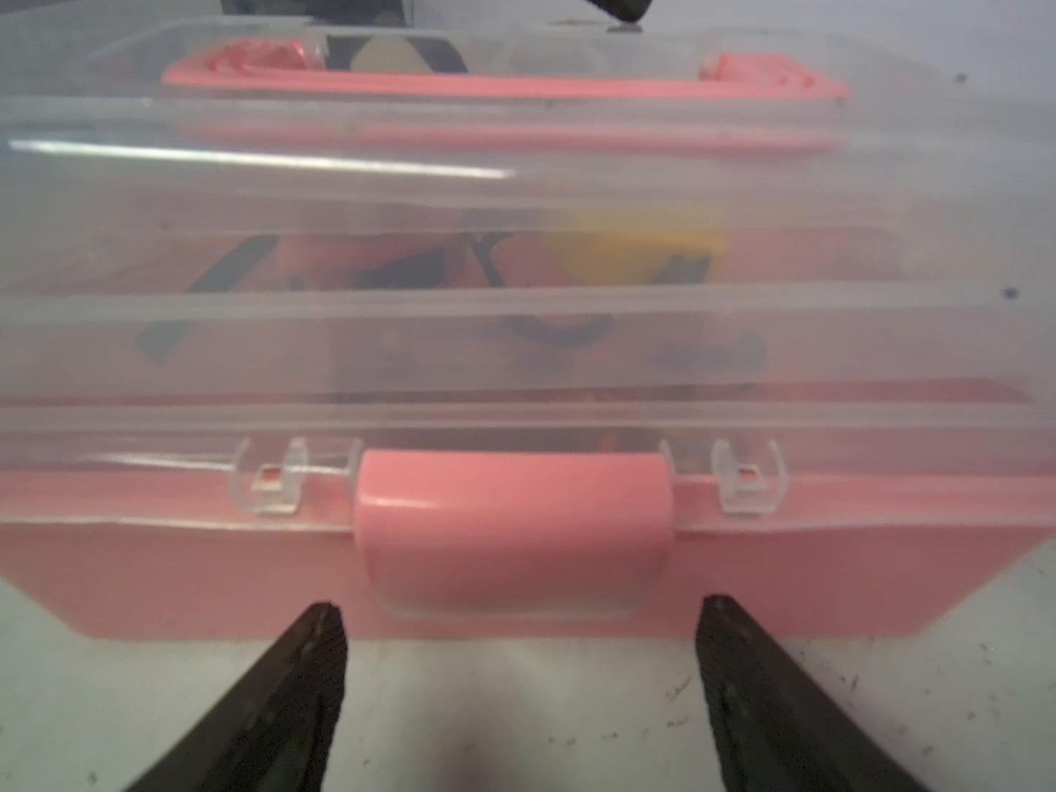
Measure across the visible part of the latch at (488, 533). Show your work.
Physical span ≈ 5.3 cm
Endpoints: (354, 533), (674, 534)
Span in pixels = sqrt((674 - 354)^2 + (534 - 533)^2) = 320 px
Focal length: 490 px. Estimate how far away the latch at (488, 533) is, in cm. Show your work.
Distance from the camera = focal length * physical span / span in pixels = 490 * 5.3 / 320 = 8.1 cm
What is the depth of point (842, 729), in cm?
6.3
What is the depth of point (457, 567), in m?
0.084
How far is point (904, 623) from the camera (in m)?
0.135
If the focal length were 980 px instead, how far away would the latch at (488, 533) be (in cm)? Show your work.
Distance from the camera = focal length * physical span / span in pixels = 980 * 5.3 / 320 = 16.2 cm
